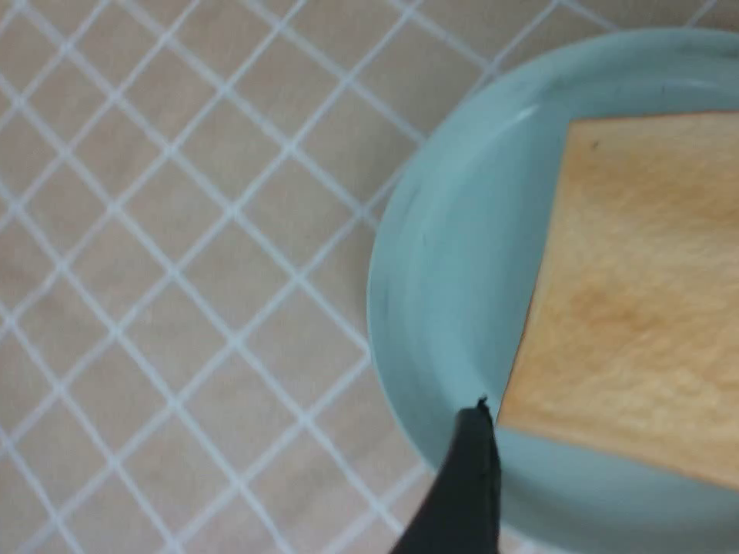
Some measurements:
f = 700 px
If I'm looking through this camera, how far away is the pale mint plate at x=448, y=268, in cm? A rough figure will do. Roughly 27 cm from the viewpoint.
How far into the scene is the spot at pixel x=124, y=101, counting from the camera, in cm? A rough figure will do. That's 35 cm.
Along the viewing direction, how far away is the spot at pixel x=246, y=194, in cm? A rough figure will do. About 32 cm.
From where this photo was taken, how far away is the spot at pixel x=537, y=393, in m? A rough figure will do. Close to 0.22 m.
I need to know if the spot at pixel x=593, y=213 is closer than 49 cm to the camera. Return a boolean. true
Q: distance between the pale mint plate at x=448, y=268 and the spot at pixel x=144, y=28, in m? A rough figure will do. roughly 0.21 m
